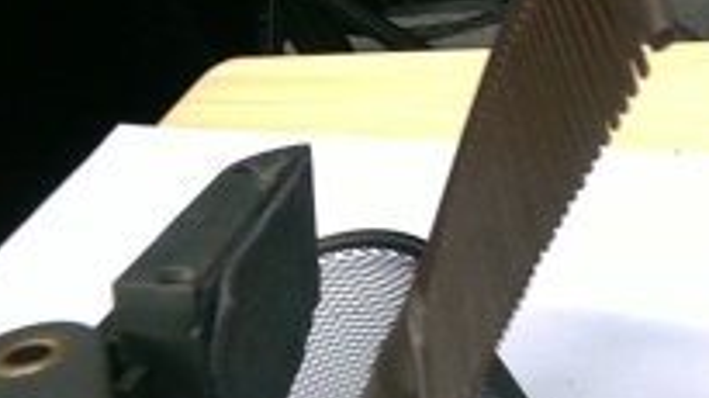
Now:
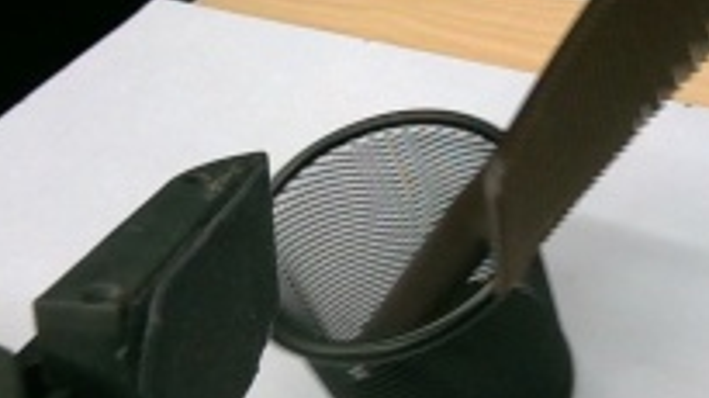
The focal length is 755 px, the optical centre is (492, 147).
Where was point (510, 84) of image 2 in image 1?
hidden
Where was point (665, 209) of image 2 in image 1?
[668, 280]
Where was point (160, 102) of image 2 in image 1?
[124, 240]
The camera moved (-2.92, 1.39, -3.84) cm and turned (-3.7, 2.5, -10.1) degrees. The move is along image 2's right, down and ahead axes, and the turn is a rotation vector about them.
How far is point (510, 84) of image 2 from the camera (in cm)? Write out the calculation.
Match in image 1: hidden, so can't triangulate
Depth ≈ 39.8 cm
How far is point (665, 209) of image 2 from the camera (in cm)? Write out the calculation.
Match in image 1: (668, 280)
Lens distortion: small
Without the rotation = (668, 280) rotated by (3.7, -2.5, 10.1) degrees = (611, 255)
Shift in x = 611 - 665 = -54 px
Pixels from centre = 611 - 492 = 119 px
Depth = (focal length × move right - pixels from centre × move ahead) / shift = (755 × (-2.92) - 119 × (-3.84)) / (-54) = (-2204.6 - (-456.96)) / (-54) = -1747.64 / (-54) = 32.4 cm
